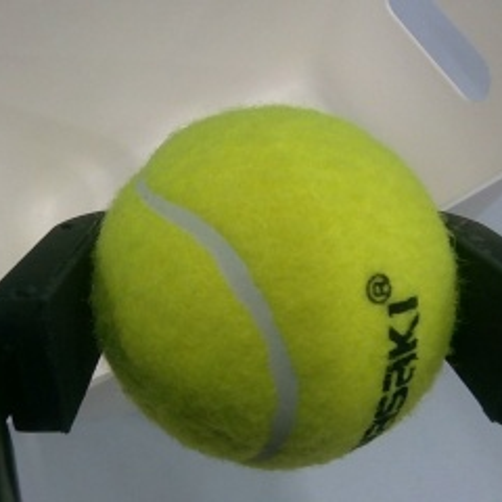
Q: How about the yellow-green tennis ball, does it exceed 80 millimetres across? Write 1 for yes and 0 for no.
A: 0
